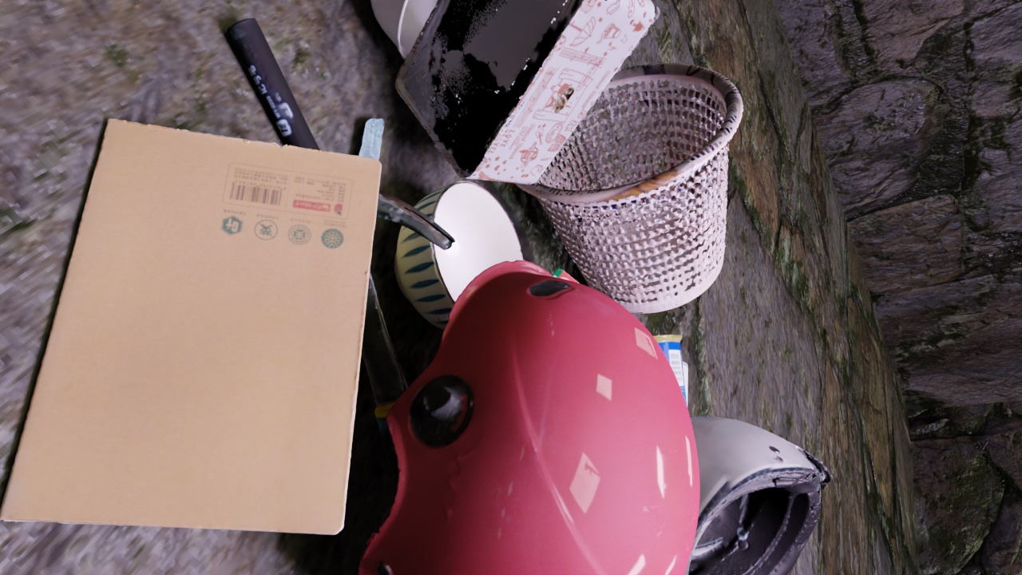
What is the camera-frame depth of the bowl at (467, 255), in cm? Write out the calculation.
Edge pixels: (401, 290), (500, 202)
Real size parallel to the image plane ≈ 10.3 cm
Size in pixels = √((500 - 401)² + (290 - 202)²) = 132 px
Focal length ≈ 730 px
Depth = focal length × real size / size in pixels = 730 × 10.3 / 132 = 57.0 cm
